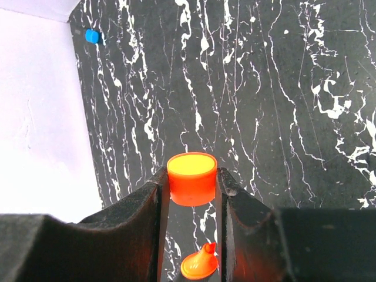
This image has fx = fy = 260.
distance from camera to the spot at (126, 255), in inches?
2.5 inches
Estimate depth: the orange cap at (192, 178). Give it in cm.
13.8 centimeters
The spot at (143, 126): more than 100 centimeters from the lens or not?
Nope
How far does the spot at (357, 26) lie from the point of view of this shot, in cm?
22.5 centimeters
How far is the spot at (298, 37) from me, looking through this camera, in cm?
26.4 centimeters
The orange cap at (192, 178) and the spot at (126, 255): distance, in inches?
3.0 inches
